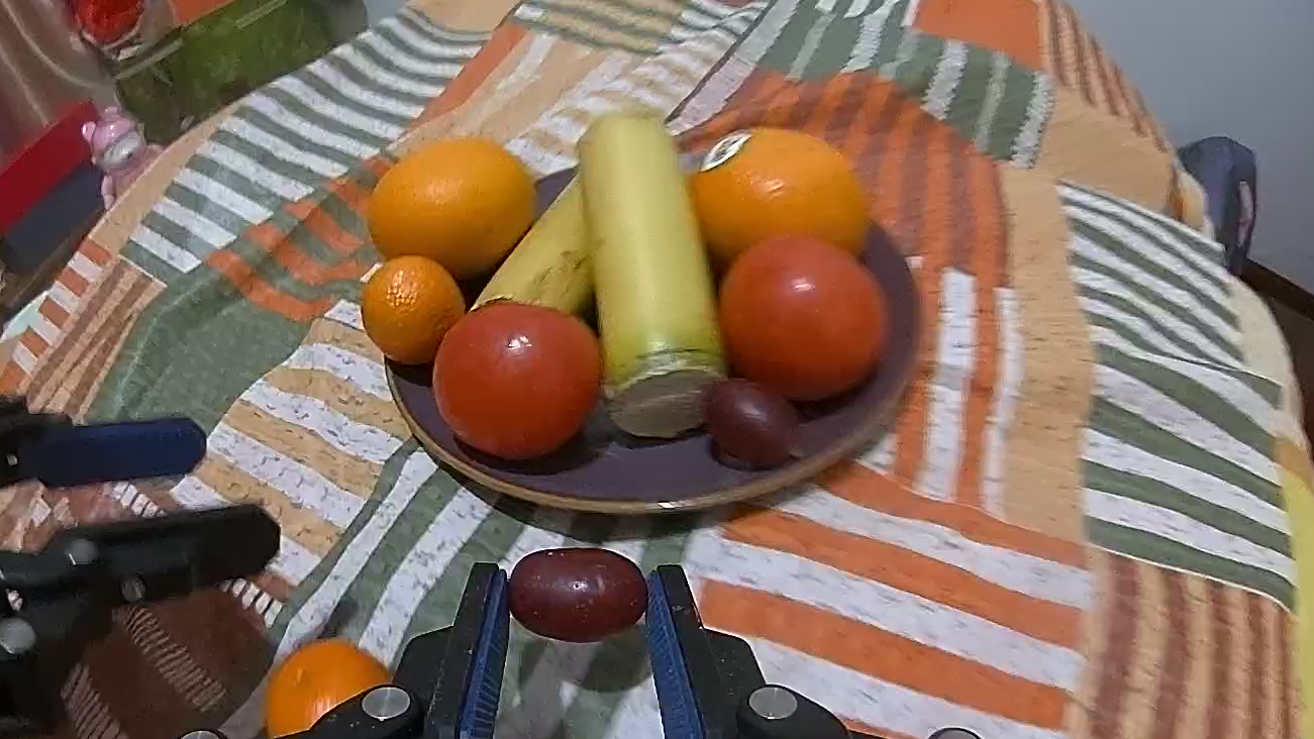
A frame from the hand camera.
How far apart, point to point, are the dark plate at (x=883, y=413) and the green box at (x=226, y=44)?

155.3 centimetres

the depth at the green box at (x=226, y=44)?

107.1 centimetres

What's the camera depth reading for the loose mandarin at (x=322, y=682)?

13.0 centimetres

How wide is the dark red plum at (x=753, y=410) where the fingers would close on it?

2.6 centimetres

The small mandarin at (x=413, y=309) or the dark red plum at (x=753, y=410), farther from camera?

the small mandarin

